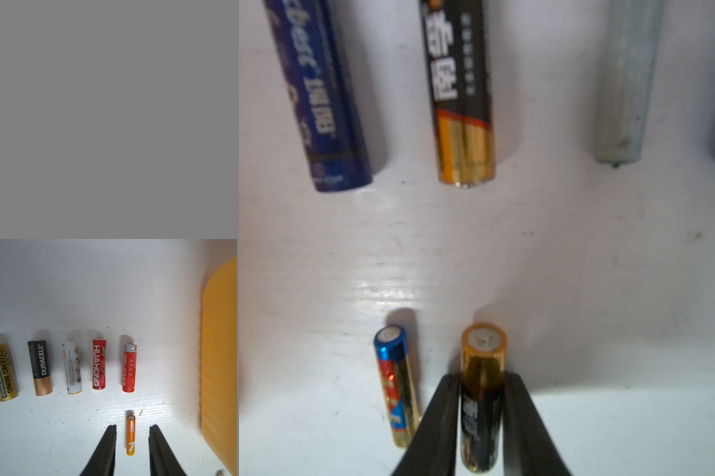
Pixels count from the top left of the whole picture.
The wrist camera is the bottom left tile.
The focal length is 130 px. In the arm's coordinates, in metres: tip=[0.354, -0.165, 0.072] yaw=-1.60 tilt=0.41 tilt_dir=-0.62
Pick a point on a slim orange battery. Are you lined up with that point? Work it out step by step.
Slim orange battery: pixel (130, 436)
Spot straight below the gripper: (122, 395)
Error right in the image: about 0.009 m
Error up in the image: about -0.043 m
Image right, in the arm's axes = (cos(yaw), sin(yaw)) = (cos(-1.60), sin(-1.60)) = (-0.029, -1.000)
Image up, in the arm's axes = (-sin(yaw), cos(yaw)) = (1.000, -0.029)
Move = error right * image right + error up * image up = 0.009 * (-0.029, -1.000) + (-0.043) * (1.000, -0.029) = (-0.043, -0.008) m
Goal = tip + move = (0.354, -0.165) + (-0.043, -0.008) = (0.311, -0.173) m
Distance to move = sqrt((-0.043)^2 + (-0.008)^2) = 0.044 m
Lined up (within 0.02 m)? 0.044 >= 0.02, so no
